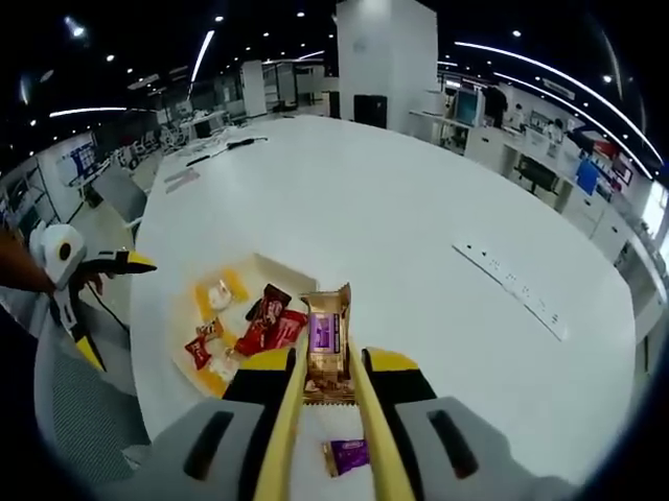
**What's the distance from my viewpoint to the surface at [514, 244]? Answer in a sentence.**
I'd estimate 36cm.

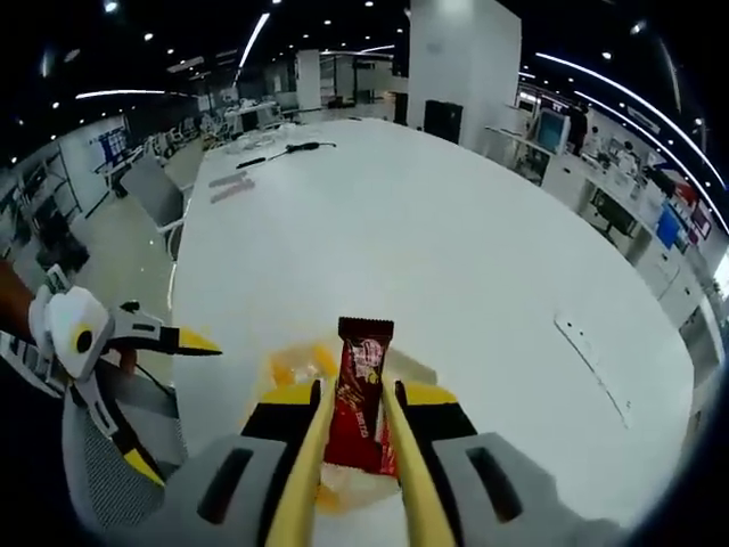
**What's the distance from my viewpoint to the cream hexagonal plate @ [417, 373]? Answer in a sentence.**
I'd estimate 25cm.

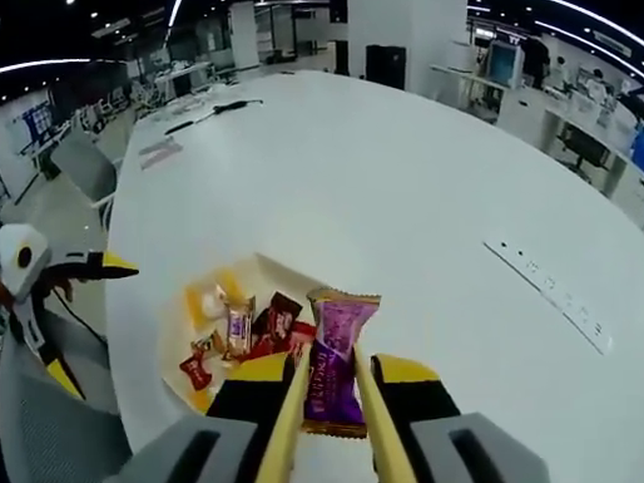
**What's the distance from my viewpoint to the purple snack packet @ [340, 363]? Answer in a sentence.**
I'd estimate 11cm.

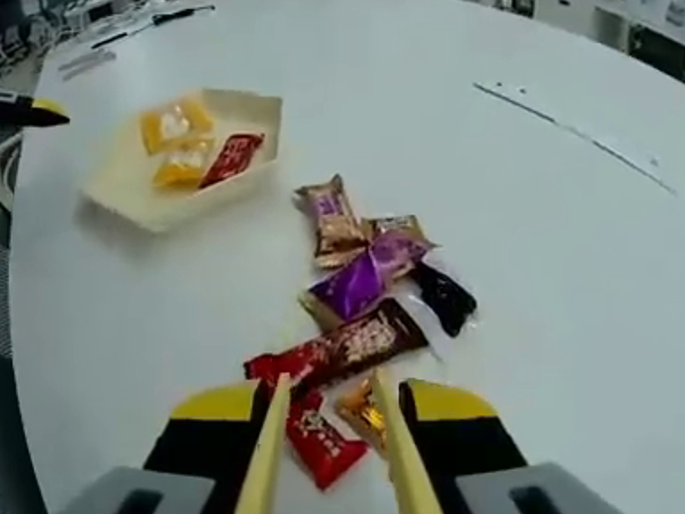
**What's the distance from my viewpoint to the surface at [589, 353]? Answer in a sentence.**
I'd estimate 19cm.

